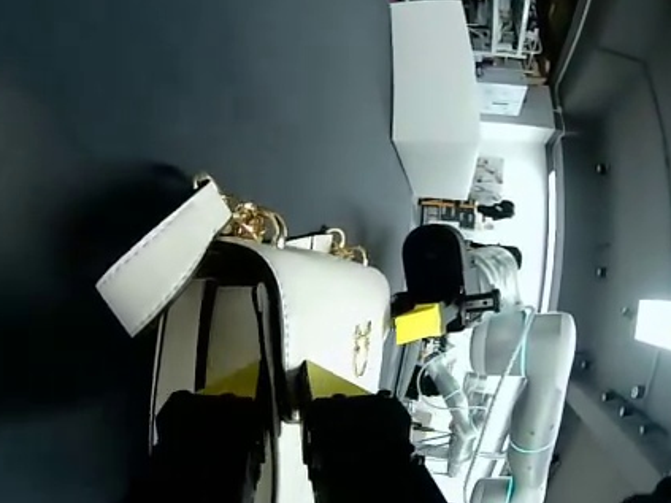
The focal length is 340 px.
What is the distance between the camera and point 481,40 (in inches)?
120.29

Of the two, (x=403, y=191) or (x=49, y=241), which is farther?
(x=403, y=191)

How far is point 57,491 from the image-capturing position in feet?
0.214

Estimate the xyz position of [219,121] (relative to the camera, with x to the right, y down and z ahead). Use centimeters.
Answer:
(-5.3, -6.1, 14.2)

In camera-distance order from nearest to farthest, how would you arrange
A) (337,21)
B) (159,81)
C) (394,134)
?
(159,81) < (337,21) < (394,134)

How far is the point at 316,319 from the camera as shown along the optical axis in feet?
0.416

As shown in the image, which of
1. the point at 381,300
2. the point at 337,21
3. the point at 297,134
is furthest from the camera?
the point at 337,21

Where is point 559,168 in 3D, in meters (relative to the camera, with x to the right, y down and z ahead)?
(3.507, -1.214, 4.230)

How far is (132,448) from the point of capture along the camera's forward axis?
104mm

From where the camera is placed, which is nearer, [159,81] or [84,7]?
[84,7]

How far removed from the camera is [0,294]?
5.7 cm

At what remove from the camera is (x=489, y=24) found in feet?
9.017

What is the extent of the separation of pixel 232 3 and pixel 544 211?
5593 millimetres

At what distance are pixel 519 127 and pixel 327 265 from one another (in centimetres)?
529.9

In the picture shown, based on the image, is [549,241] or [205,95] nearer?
[205,95]

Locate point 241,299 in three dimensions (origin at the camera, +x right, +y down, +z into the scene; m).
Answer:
(-0.031, 0.016, 0.108)

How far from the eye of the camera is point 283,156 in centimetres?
20.3

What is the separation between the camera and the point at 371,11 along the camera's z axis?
41.5cm

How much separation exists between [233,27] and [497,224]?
530.5 cm

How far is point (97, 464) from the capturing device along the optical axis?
0.281 ft

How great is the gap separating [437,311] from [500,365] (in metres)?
0.255

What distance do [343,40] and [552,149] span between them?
18.087 feet

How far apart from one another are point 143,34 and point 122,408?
14.6 cm
